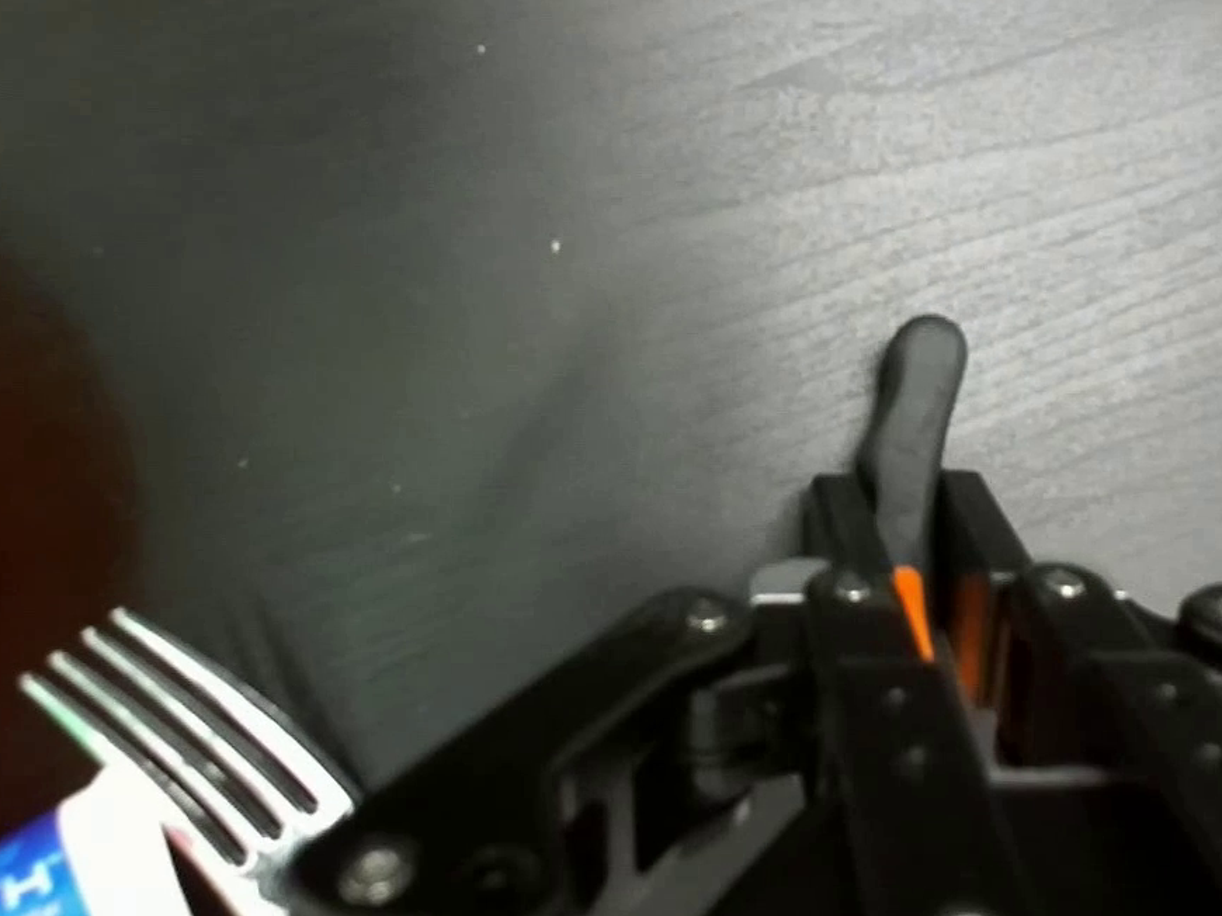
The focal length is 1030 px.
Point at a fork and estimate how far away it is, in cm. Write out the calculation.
Pixel: (158, 712)
Edges: (155, 803), (265, 698)
Apparent size = sqrt((265 - 155)^2 + (803 - 698)^2) = 152 px
Real size: about 2.3 cm
Depth = focal length * real size / apparent size = 1030 * 2.3 / 152 = 15.6 cm
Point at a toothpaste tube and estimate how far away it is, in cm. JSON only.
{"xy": [76, 878], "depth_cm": 15.8}
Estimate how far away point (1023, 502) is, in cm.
17.6
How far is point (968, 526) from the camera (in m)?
0.147
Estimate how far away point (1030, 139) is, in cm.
18.2
